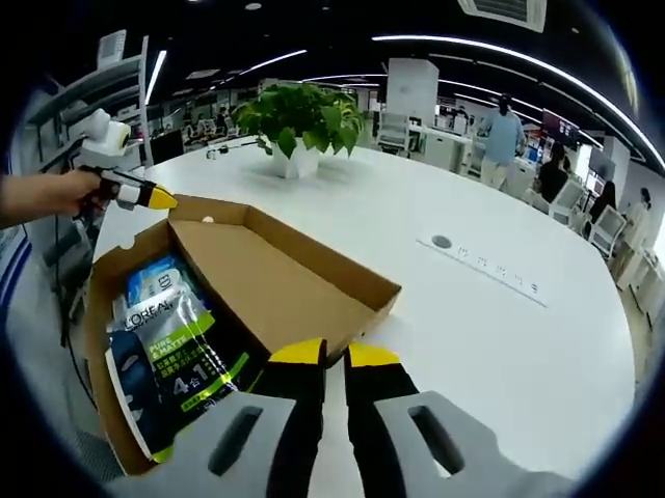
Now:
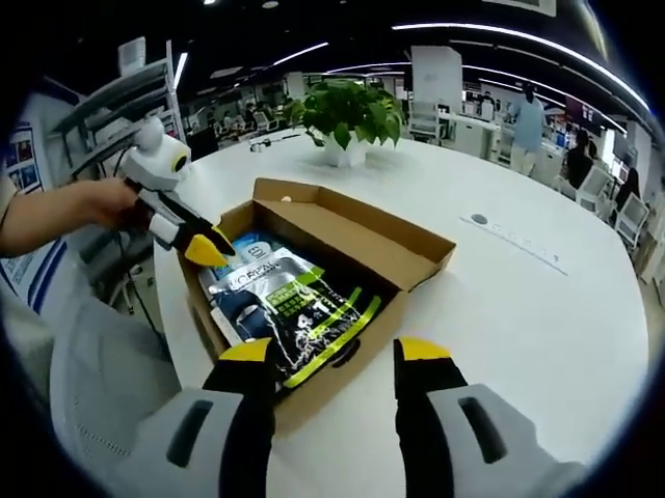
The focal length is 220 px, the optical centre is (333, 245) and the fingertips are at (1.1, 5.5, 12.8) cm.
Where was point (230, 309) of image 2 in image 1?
[118, 354]
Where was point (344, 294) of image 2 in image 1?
[227, 359]
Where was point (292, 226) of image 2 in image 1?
[192, 260]
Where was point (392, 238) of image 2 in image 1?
[322, 274]
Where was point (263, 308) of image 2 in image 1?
[143, 361]
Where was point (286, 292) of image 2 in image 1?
[169, 344]
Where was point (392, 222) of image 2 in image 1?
[323, 256]
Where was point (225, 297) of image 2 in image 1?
[117, 338]
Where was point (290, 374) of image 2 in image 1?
[160, 447]
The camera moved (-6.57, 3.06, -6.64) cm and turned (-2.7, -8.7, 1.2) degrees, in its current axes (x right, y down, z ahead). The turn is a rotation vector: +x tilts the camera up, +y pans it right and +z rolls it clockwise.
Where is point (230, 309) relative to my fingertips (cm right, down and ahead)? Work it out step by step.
Match in image 1: (118, 354)
Lens distortion: too large to triangulate
Estimated depth ≈ 20.3 cm
Right of the camera ≈ -10.8 cm
Down from the camera ≈ 6.7 cm
Offset = (right, down, depth) − fingertips = (-10.8, 6.7, 20.3) − (1.1, 5.5, 12.8) = (-11.9, 1.2, 7.5) cm
Is that point where the fingertips would close? no
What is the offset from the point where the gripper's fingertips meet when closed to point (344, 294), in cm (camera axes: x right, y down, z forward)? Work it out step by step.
Match in image 1: (227, 359)
Lens distortion: too large to triangulate
Estimated depth ≈ 21.5 cm
Right of the camera = (x − centre x) × depth ÷ focal length = (344 − 333) × 21.5 ÷ 220 = 1.1 cm
Down from the camera = (y − centre y) × depth ÷ focal length = (294 − 245) × 21.5 ÷ 220 = 4.8 cm
Offset = (right, down, depth) − fingertips = (1.1, 4.8, 21.5) − (1.1, 5.5, 12.8) = (0.0, -0.7, 8.7) cm
Is that point where the fingertips would close? no
